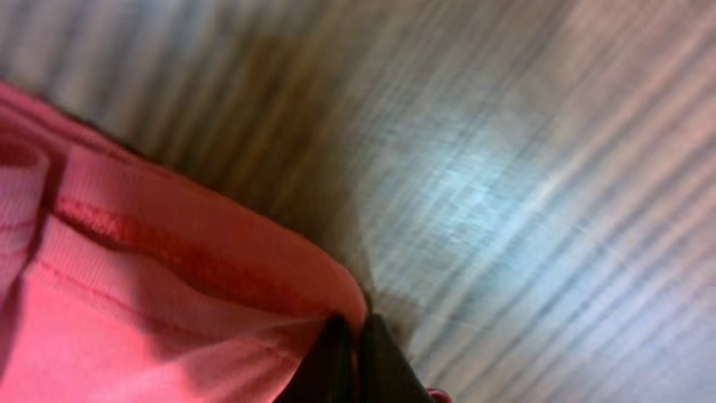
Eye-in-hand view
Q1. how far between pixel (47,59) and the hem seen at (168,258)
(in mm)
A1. 44 mm.

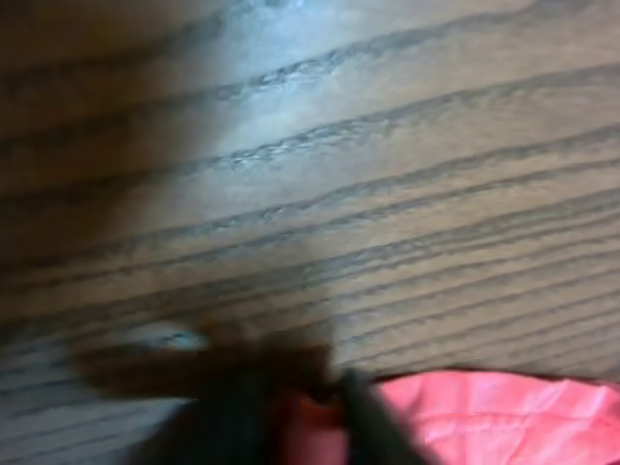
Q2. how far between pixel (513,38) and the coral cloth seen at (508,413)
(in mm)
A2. 108 mm.

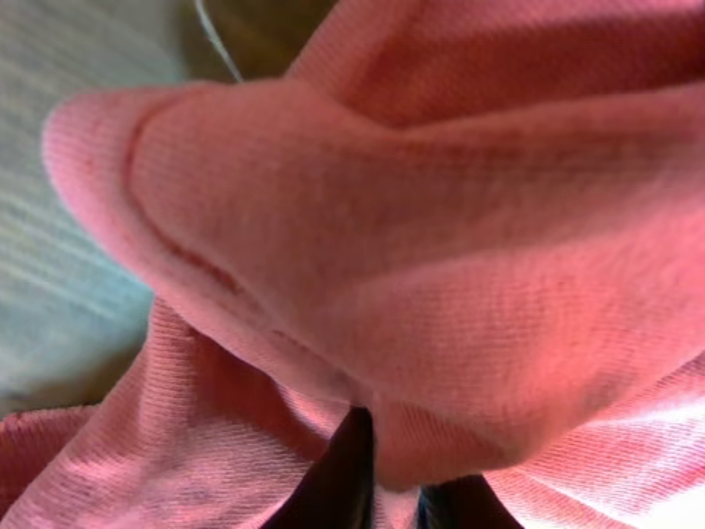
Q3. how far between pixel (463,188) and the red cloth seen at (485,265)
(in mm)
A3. 11 mm.

